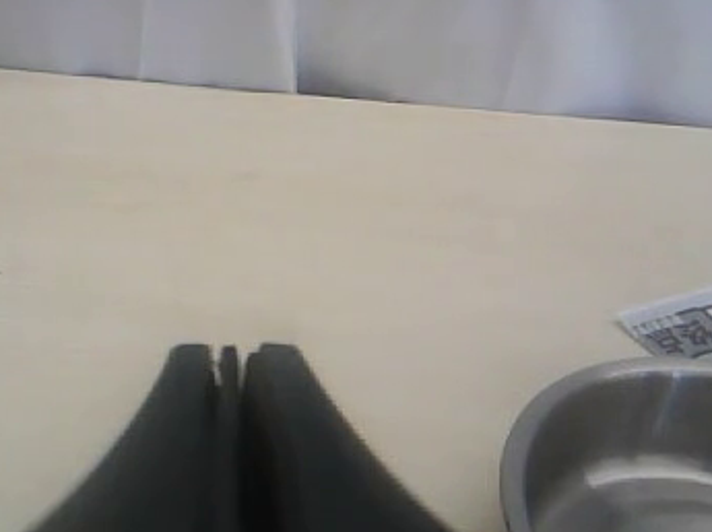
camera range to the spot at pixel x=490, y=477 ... 40.1 centimetres.
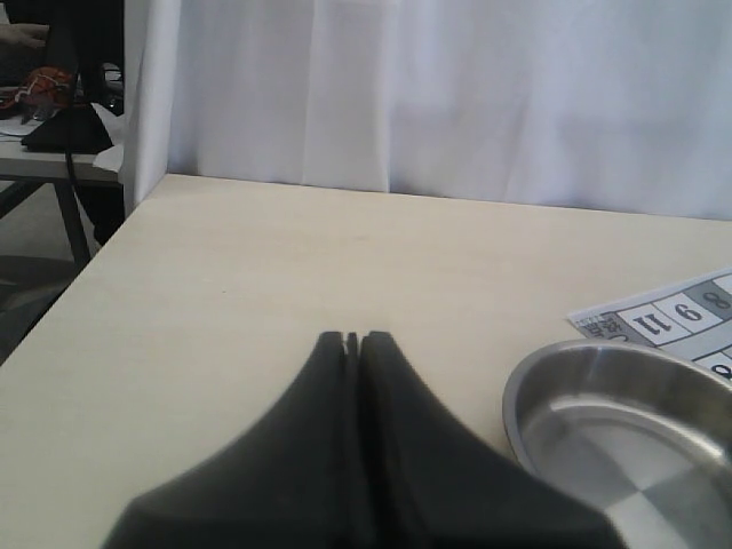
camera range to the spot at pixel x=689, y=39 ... 59.7 centimetres.
